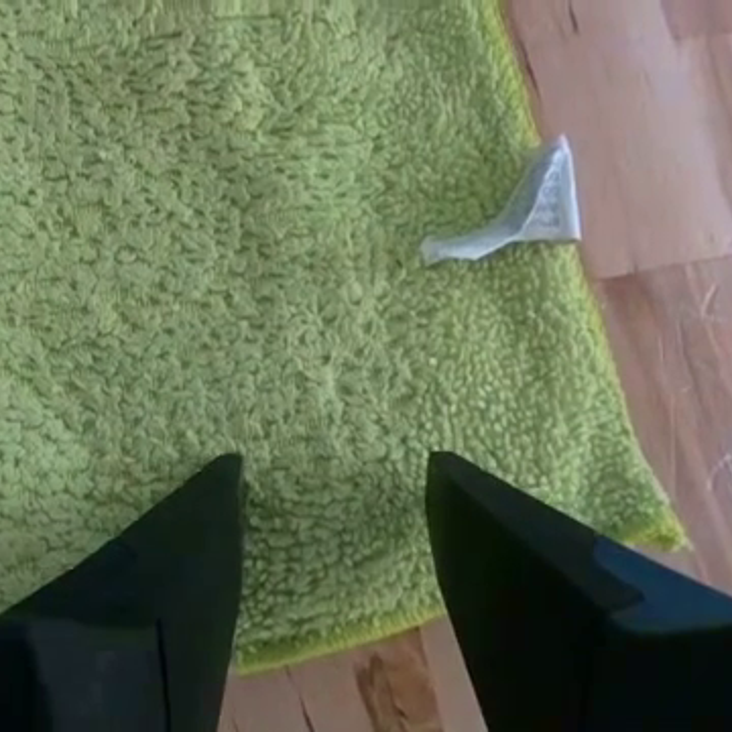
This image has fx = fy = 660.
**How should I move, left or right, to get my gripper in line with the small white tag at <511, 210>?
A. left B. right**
B.

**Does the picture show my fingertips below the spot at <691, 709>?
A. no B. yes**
A.

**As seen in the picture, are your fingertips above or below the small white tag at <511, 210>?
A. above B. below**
B.

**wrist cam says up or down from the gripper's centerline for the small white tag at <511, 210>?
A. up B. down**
A.

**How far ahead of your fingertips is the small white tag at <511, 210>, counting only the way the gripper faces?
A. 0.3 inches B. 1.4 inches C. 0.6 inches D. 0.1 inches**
B.

